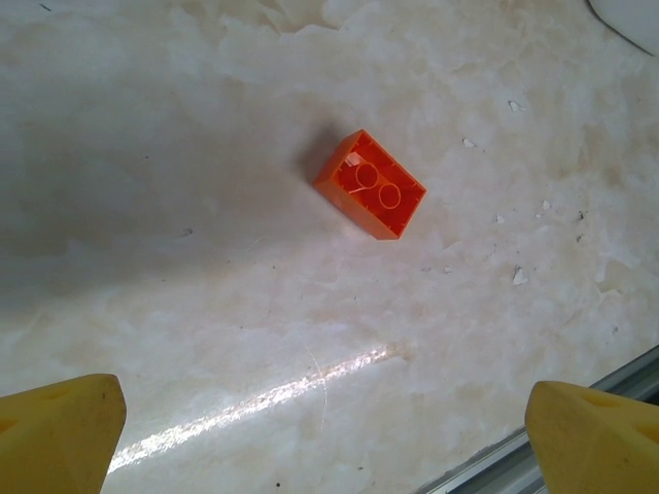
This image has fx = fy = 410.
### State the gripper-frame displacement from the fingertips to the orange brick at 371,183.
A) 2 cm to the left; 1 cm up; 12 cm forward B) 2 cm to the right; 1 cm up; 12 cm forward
B)

